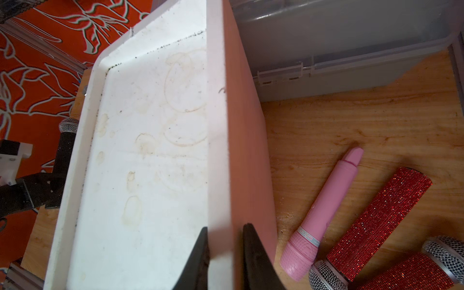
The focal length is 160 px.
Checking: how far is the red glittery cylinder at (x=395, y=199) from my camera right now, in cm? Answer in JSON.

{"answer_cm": 24.3}

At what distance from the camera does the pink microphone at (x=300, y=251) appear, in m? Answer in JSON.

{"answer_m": 0.262}

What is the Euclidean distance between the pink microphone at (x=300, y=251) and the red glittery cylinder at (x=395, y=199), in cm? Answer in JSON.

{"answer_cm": 15.9}

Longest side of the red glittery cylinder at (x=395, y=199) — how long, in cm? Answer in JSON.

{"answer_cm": 18.1}

